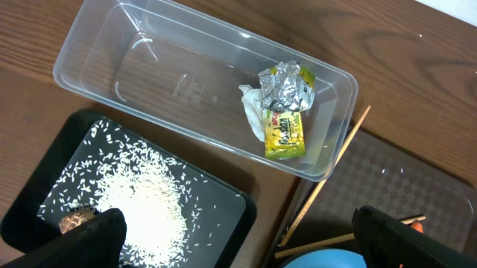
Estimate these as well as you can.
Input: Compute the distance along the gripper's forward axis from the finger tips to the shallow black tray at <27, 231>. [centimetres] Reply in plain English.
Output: The remaining forward travel before the fingers are even with the shallow black tray at <27, 231> is 15.3 cm.
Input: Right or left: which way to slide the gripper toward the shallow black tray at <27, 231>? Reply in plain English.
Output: In this image, the shallow black tray at <27, 231> sits on the gripper's left.
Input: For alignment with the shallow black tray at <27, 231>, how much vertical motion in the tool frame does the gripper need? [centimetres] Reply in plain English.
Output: In the gripper's frame, the shallow black tray at <27, 231> sits relative to its pointing line, up or down, at 17.9 cm down.
